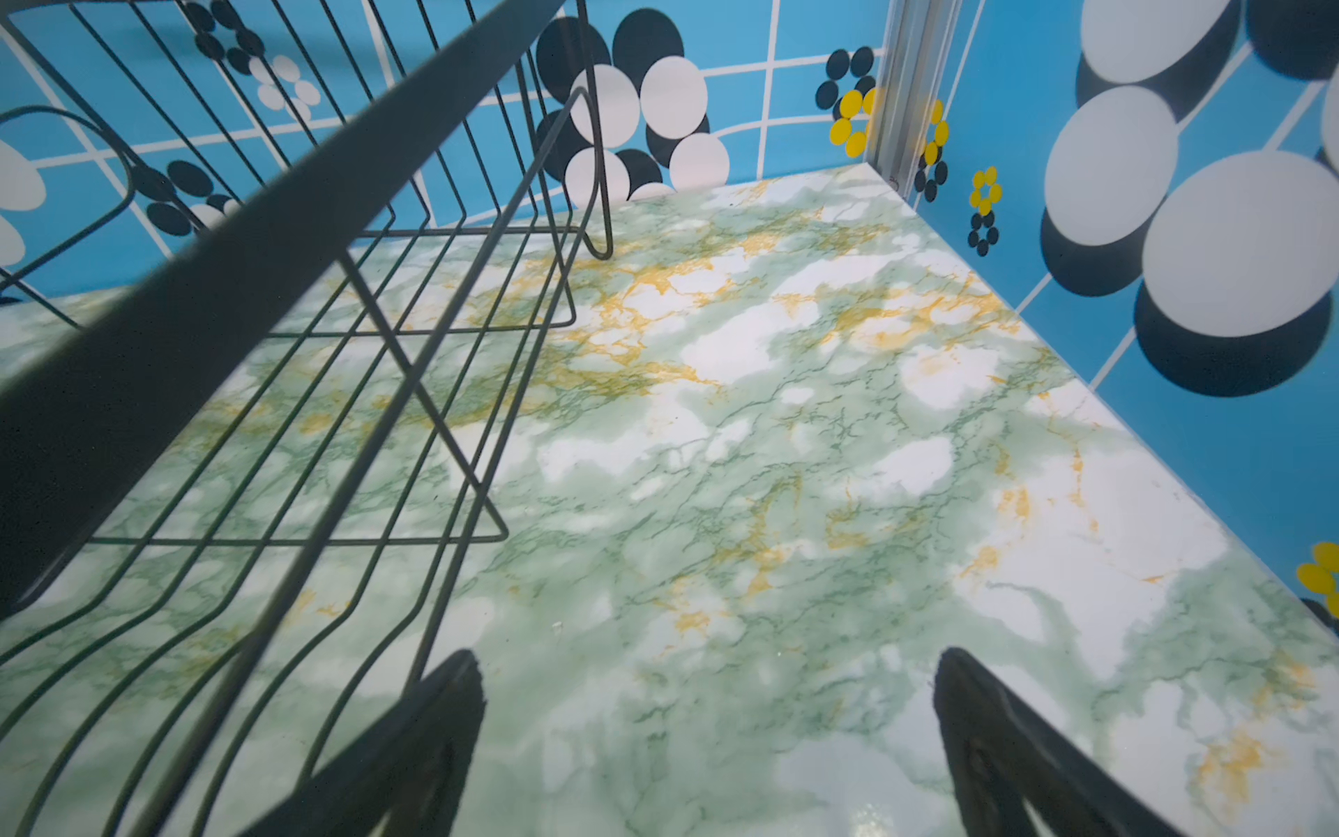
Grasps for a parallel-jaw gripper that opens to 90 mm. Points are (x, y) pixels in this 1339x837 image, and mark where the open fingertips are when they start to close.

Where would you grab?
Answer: [[386, 702], [506, 489]]

